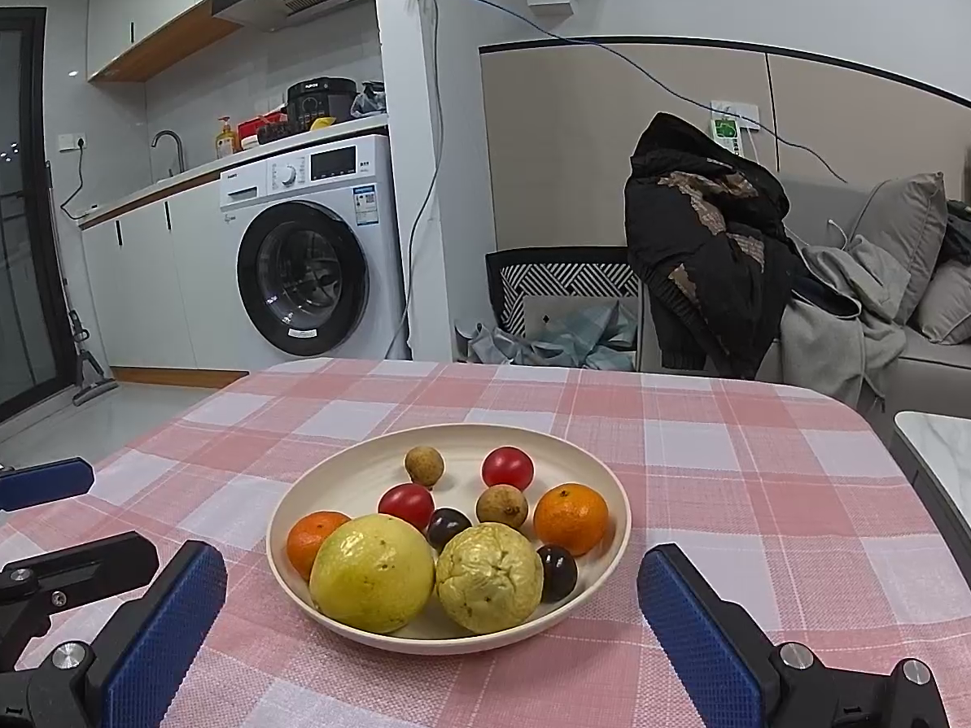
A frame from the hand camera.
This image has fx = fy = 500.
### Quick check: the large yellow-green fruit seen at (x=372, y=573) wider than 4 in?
No.

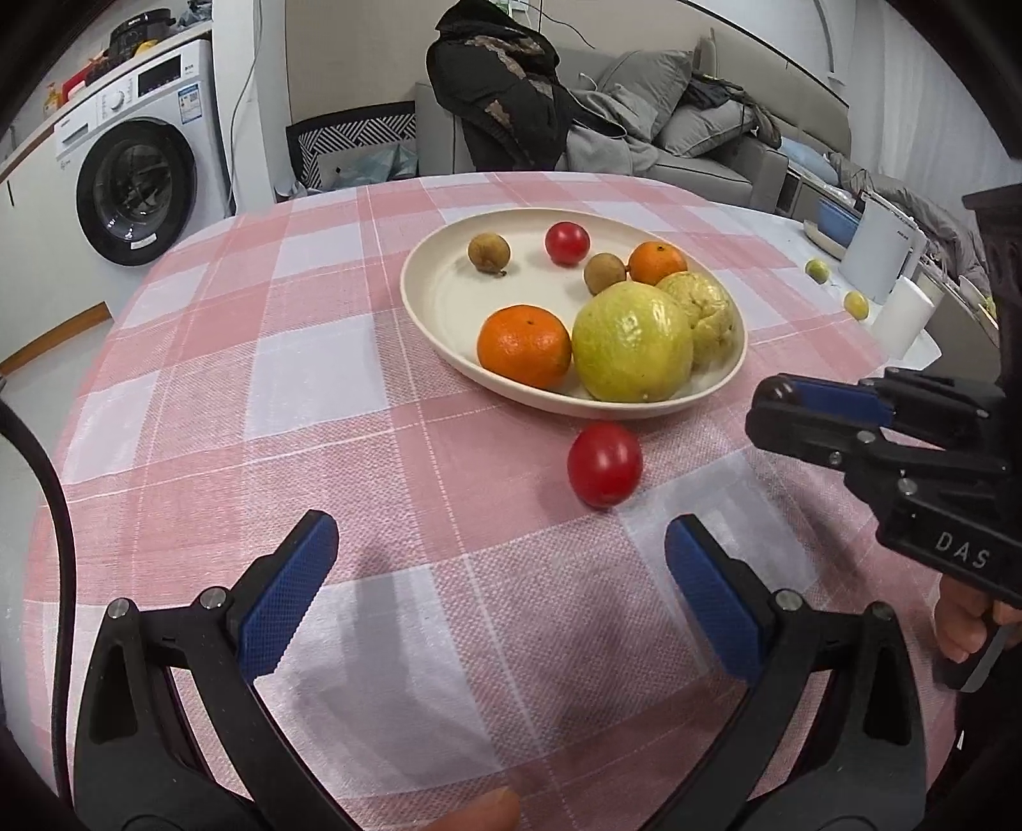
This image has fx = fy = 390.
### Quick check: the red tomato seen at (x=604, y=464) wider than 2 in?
No.

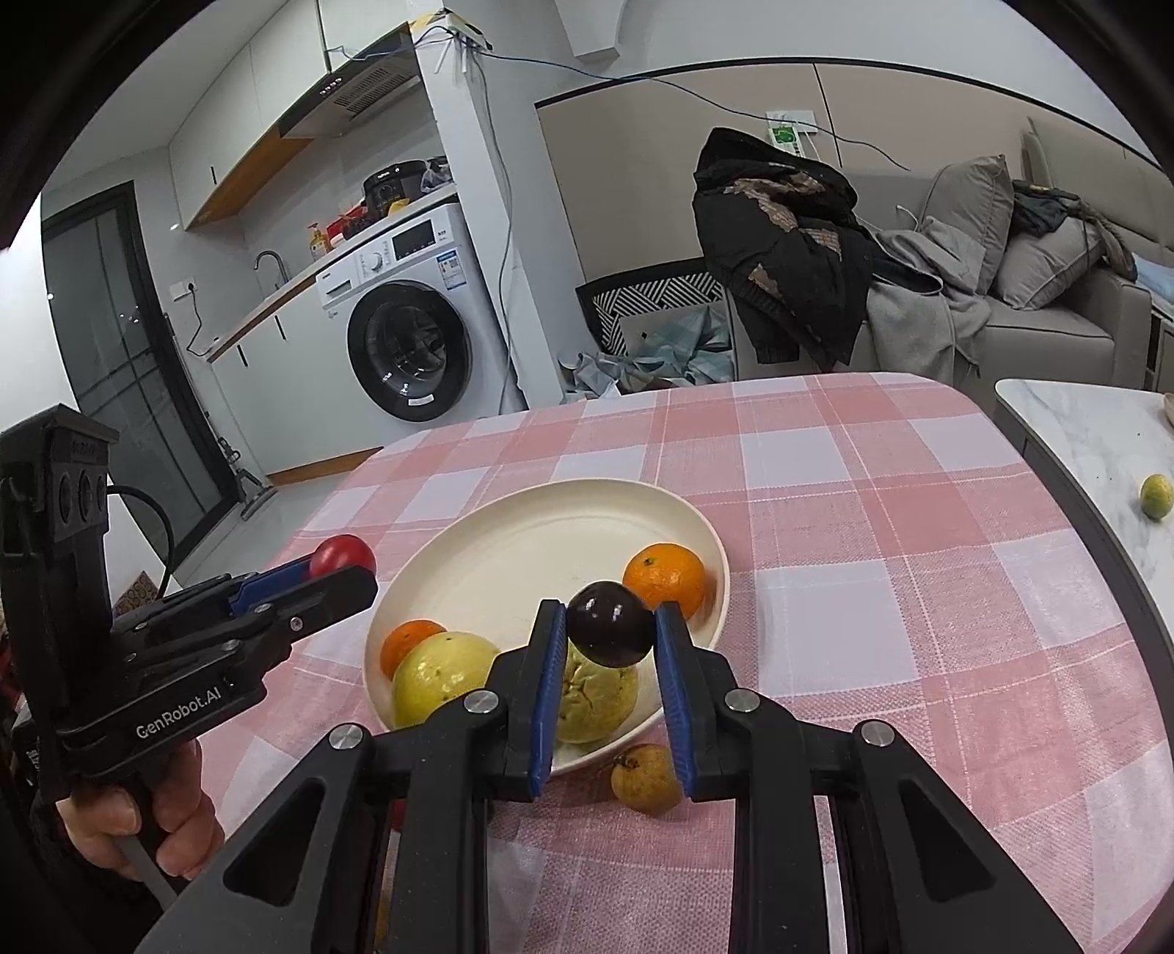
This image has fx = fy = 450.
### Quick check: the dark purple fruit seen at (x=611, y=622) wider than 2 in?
No.

